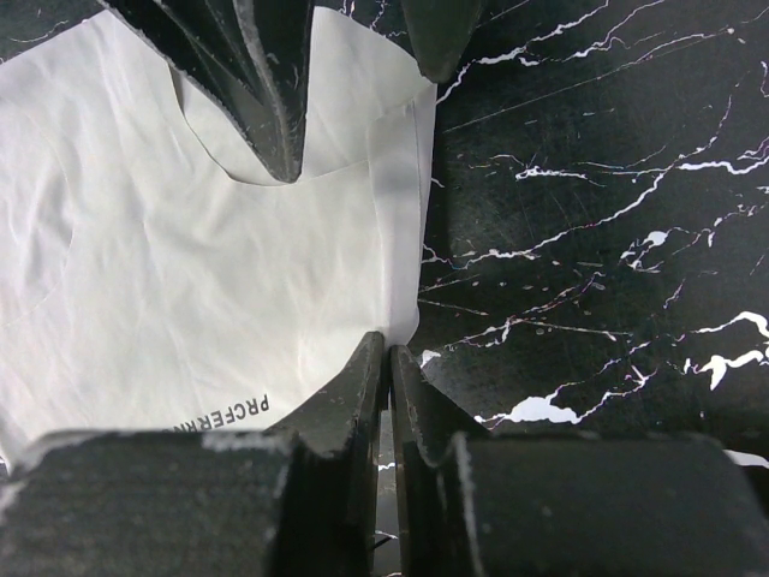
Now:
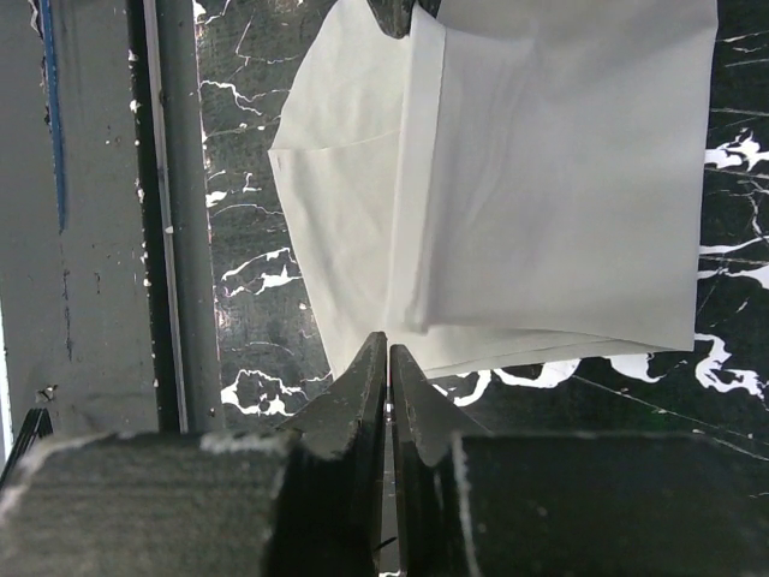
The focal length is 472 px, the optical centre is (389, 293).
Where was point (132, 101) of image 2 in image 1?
out of view
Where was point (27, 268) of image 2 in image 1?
out of view
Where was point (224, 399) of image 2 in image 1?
out of view
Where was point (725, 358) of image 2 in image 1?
hidden
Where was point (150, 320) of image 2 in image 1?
out of view
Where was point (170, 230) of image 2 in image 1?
out of view
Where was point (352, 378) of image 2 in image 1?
on the gripper
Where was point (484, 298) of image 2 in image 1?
hidden
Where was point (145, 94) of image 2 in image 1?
out of view
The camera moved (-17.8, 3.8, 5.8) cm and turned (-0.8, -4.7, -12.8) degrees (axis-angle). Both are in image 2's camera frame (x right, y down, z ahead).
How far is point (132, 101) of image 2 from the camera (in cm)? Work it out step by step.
In image 1: out of view, so can't triangulate
Depth: about 26.2 cm
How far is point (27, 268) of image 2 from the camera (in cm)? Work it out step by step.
In image 1: out of view, so can't triangulate
Depth: about 28.9 cm
